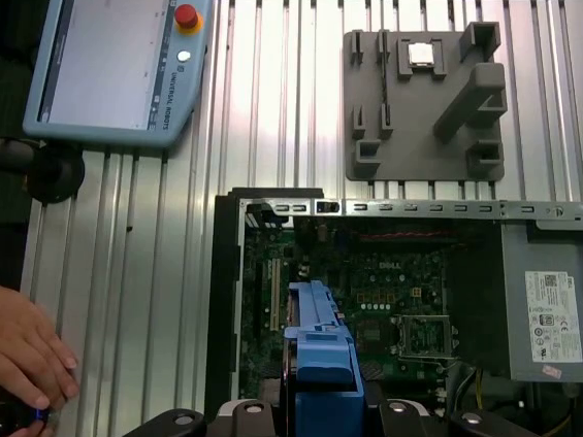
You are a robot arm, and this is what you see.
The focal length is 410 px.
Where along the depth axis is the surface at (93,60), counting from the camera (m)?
0.556 m
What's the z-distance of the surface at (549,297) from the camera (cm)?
35.5 cm
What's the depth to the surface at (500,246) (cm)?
36.8 cm
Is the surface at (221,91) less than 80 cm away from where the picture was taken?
yes
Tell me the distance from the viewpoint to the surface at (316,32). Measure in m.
0.590 m
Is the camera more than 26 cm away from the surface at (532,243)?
yes
